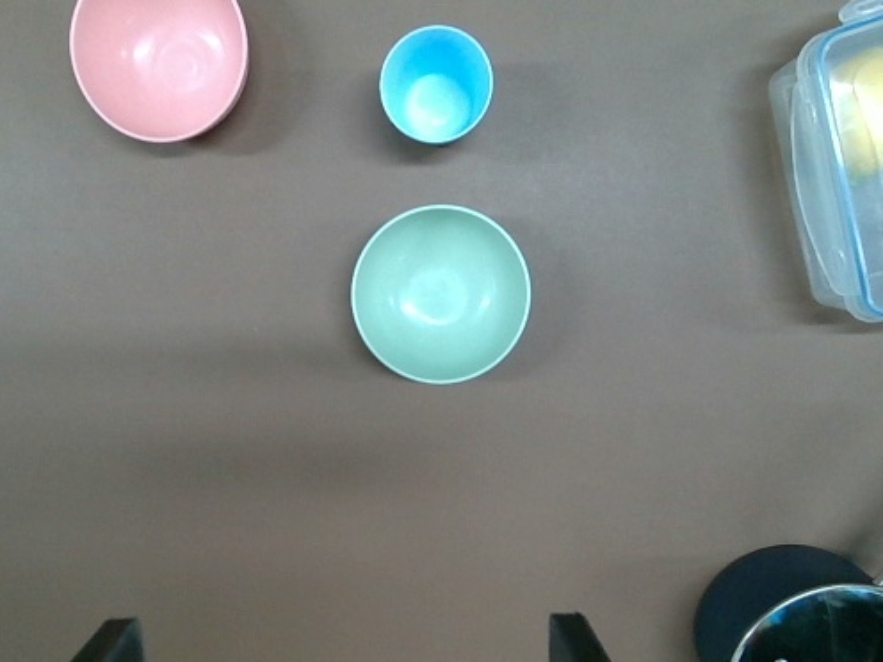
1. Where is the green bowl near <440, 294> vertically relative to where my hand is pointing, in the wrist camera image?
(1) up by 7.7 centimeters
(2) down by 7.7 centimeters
(1) up by 7.7 centimeters
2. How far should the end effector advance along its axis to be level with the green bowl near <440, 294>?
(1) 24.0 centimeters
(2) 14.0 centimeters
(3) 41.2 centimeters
(3) 41.2 centimeters
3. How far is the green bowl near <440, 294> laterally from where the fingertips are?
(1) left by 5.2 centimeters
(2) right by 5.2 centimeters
(2) right by 5.2 centimeters
